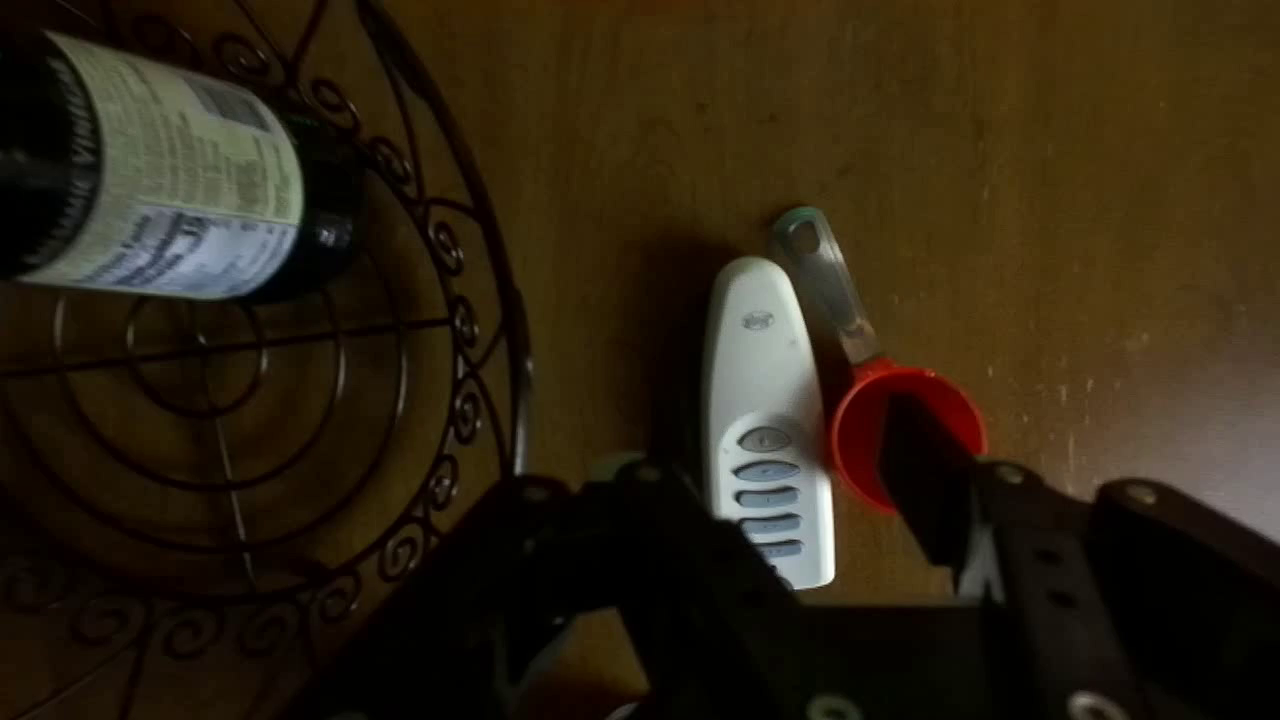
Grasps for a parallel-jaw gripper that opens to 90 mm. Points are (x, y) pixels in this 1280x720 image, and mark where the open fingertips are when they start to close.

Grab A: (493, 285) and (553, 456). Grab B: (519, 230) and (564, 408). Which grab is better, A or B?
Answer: A

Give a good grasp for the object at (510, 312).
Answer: [[489, 369], [563, 349]]

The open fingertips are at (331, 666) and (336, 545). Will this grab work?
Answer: Yes

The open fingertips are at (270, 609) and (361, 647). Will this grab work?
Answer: Yes

